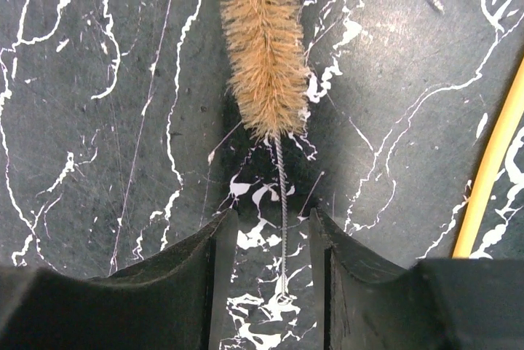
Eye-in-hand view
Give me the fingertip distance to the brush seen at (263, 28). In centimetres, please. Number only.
8.0

